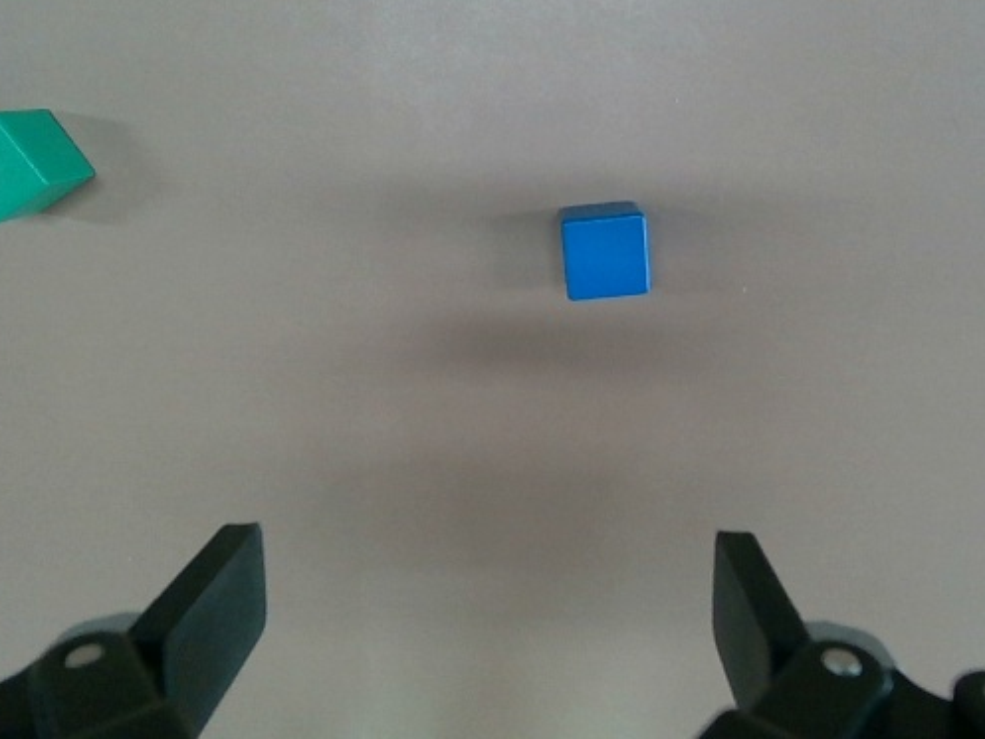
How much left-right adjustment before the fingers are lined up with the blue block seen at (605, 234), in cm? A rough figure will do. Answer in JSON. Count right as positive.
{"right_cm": 5}
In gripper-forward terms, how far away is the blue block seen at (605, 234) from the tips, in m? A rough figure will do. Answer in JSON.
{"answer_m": 0.30}
